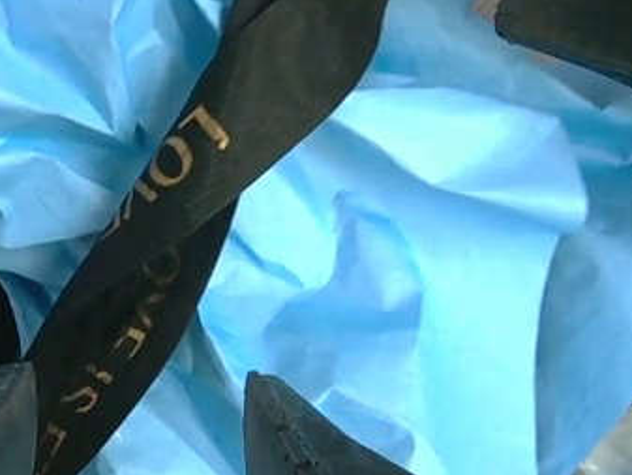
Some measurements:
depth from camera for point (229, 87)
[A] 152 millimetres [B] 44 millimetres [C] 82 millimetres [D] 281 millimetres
A
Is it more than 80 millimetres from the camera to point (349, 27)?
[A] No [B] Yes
B
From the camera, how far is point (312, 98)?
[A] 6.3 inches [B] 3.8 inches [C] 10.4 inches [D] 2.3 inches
A
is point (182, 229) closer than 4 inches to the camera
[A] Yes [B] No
B
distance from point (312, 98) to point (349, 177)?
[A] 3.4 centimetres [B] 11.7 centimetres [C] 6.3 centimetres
A
